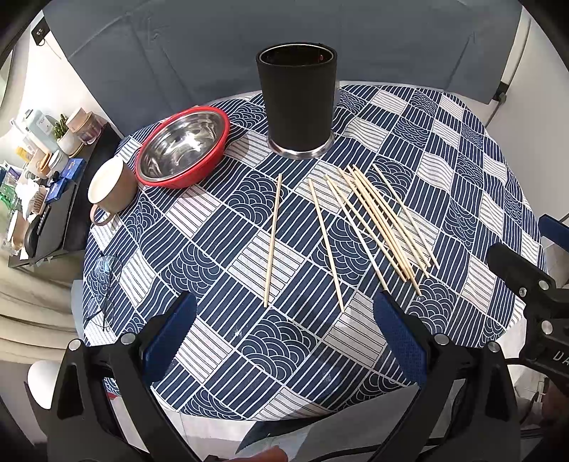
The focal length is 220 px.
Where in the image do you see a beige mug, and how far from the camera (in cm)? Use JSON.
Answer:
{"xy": [110, 188], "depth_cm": 28.1}

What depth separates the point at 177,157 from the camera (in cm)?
35.1

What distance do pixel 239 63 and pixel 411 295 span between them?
519mm

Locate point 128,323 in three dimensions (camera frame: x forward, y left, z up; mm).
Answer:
(255, 241, -143)

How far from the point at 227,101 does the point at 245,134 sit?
0.465 feet

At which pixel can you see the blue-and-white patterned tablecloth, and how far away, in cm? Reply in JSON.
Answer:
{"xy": [221, 270], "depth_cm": 28.0}

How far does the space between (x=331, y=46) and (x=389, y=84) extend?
0.19m

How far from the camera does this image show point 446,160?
1.044ft

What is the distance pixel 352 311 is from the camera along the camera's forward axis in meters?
0.25

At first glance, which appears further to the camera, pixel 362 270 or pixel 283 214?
pixel 283 214

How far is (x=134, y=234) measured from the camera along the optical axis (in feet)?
1.03

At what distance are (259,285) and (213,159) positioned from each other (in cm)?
19.5

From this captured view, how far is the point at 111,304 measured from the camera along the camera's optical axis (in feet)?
0.88

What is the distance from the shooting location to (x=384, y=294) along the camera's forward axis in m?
0.10

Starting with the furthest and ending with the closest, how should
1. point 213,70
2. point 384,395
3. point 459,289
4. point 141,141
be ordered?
point 141,141 → point 213,70 → point 459,289 → point 384,395

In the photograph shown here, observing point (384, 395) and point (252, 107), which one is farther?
point (252, 107)

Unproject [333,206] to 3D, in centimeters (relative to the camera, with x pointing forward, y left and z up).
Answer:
(30.1, -7.0, 3.5)

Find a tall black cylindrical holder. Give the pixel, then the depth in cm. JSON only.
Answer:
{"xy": [297, 103], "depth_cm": 25.0}

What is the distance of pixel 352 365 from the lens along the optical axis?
21.8 cm

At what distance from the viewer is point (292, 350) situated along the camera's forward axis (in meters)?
0.23

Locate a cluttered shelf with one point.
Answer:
(53,171)
